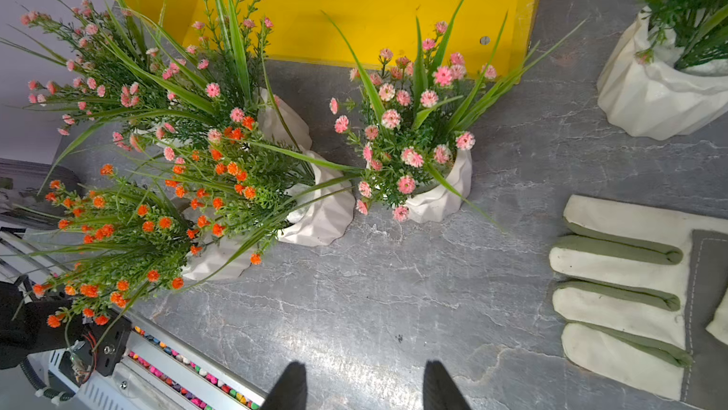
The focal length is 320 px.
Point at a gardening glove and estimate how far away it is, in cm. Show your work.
Pixel: (648, 262)
Edges: (670, 398), (712, 218)
Size in the image = sqrt((712 - 670)^2 + (398 - 218)^2) = 185 px
True size: about 13.2 cm
Distance from the camera = focal length * true size / size in the image = 320 * 13.2 / 185 = 22.8 cm
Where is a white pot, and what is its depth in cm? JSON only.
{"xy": [658, 102], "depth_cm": 23.2}
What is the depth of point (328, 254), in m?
0.36
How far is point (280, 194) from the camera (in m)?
0.27
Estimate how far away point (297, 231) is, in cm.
29.5
